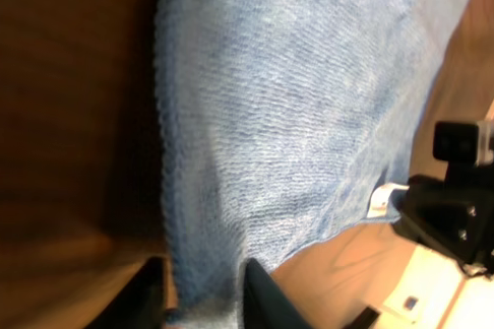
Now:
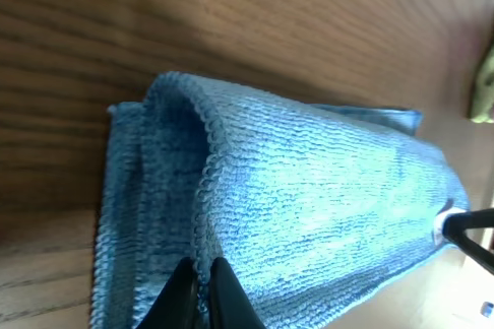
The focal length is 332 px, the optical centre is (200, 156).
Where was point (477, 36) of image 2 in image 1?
out of view
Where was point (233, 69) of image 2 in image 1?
out of view
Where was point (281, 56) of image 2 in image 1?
out of view
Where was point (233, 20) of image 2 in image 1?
out of view
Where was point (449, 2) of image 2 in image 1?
out of view
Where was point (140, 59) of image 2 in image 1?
out of view
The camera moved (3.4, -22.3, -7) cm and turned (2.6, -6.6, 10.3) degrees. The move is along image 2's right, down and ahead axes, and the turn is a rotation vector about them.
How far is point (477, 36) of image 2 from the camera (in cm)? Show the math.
In image 1: out of view, so can't triangulate
Depth by eye ≈ 40.9 cm
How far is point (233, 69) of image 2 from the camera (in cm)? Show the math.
In image 1: out of view, so can't triangulate
Depth by eye ≈ 13.2 cm
